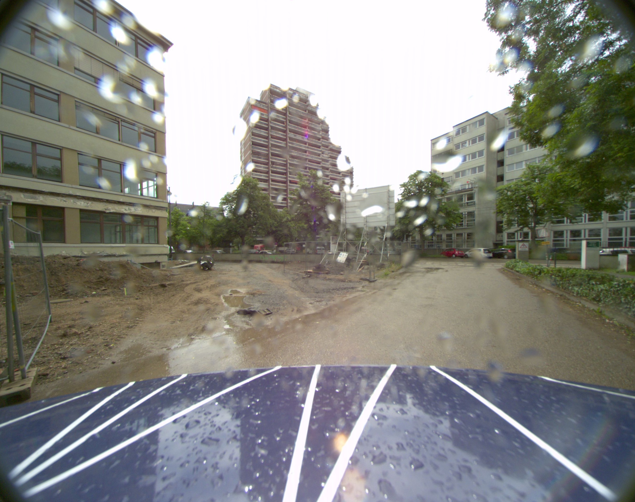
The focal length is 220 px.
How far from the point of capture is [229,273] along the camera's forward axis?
16268 millimetres

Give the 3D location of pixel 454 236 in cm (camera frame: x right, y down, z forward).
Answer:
(2539, -321, 4163)

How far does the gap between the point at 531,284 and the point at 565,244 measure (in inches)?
1614

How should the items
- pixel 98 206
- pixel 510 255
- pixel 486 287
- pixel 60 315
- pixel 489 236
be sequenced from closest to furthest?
pixel 60 315 → pixel 486 287 → pixel 98 206 → pixel 510 255 → pixel 489 236

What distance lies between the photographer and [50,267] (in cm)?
870

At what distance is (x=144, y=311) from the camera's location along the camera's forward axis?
620 cm

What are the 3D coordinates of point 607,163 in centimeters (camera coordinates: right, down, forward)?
(589, -183, 455)

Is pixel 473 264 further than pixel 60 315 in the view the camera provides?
Yes

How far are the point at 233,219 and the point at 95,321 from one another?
93.4ft

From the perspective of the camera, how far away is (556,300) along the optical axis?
6.42 m

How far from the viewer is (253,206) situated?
108 ft

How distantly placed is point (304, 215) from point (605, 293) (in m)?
24.4

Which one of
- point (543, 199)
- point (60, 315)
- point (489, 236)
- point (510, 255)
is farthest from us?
point (489, 236)

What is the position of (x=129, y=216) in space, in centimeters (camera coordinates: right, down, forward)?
(-1615, -319, 1905)

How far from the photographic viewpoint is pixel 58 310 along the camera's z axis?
6.32m

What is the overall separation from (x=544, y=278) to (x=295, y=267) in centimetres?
1514

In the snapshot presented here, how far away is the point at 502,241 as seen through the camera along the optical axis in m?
40.8

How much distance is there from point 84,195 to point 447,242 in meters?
49.7

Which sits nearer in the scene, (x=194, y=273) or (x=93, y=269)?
(x=93, y=269)

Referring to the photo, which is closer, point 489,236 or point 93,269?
point 93,269

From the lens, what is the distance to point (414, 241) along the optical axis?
52802 mm

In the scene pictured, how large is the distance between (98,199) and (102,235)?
2.76 m

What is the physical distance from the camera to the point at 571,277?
6.23m
